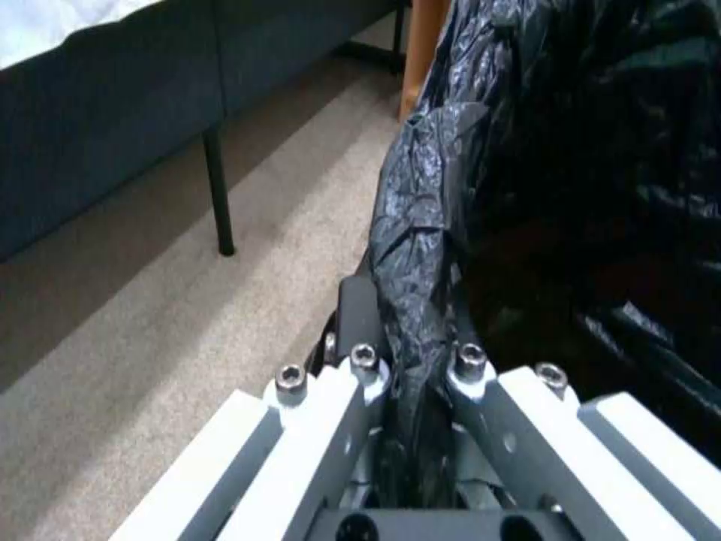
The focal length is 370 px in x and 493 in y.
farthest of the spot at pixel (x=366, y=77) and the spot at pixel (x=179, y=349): the spot at pixel (x=366, y=77)
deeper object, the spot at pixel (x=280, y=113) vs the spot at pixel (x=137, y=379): the spot at pixel (x=280, y=113)
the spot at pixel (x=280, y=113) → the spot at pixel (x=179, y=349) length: 67.6 cm
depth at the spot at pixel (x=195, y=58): 45.8 cm
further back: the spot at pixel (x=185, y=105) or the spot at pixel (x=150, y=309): the spot at pixel (x=150, y=309)
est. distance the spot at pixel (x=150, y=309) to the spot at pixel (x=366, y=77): 99.0 cm
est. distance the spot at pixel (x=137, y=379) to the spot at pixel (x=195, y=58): 32.5 cm
